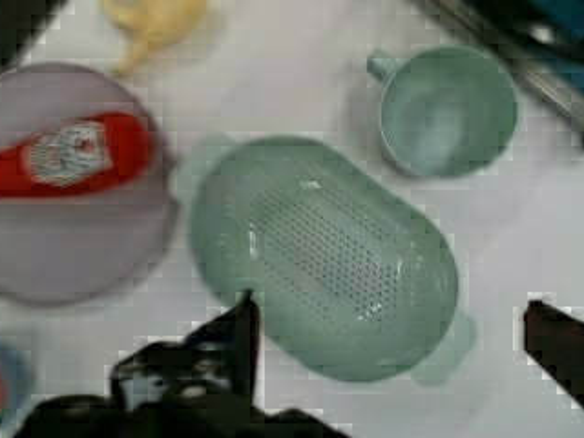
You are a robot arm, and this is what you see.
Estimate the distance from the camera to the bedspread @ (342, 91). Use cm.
I can't see the bedspread here.
